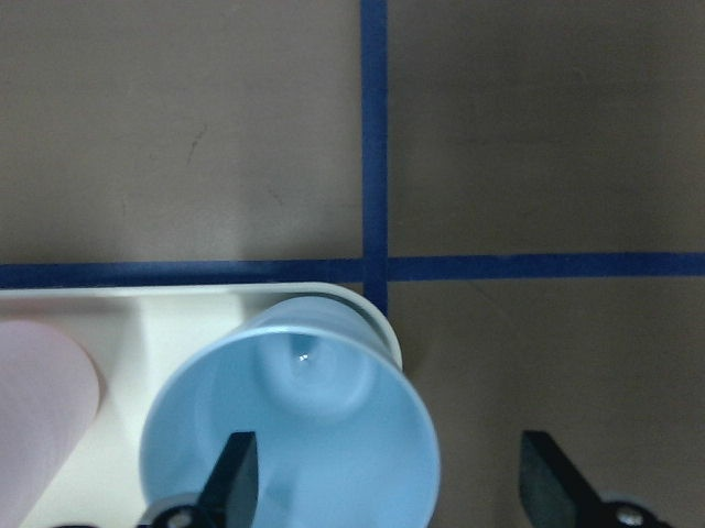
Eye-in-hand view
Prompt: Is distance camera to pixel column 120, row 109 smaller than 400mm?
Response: Yes

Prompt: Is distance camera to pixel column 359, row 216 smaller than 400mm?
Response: Yes

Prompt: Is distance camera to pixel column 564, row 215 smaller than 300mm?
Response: Yes

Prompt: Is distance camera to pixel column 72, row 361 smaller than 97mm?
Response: No

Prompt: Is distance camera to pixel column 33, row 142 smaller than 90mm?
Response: No

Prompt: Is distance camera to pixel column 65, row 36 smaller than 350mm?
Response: Yes

